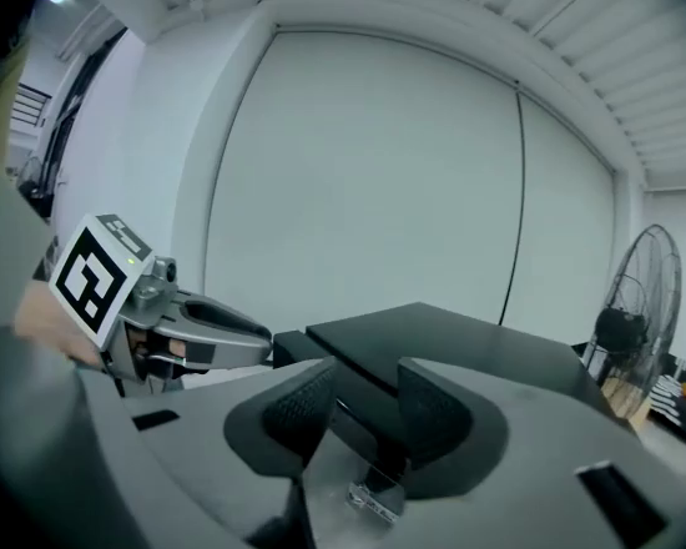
Query: Say the depth of the spot at x=381, y=331. Answer in millimeters.
Result: 278 millimetres.
Query: ok so the spot at x=418, y=165 and the spot at x=319, y=352, which one is further away from the camera in this shot
Result: The spot at x=418, y=165.
Query: dist the spot at x=307, y=297 to the spot at x=530, y=227? Answer in millimeters.
Result: 1406 millimetres.
Query: For this image, determine the depth of the spot at x=463, y=293. Answer in millimeters.
Result: 905 millimetres.
Query: Say whether the spot at x=397, y=161 is located less than 1300 millimetres from the camera that shot this. (yes/no)
Result: Yes.
Query: Say how far the spot at x=418, y=165 is from the spot at x=319, y=352. Answer in millimeters.
Result: 973 millimetres.
Query: Depth estimate for the spot at x=307, y=297, please. Answer in millimeters.
Result: 948 millimetres.
Query: The spot at x=530, y=227 is how far from the camera? Answer in millimeters.
Result: 821 millimetres.
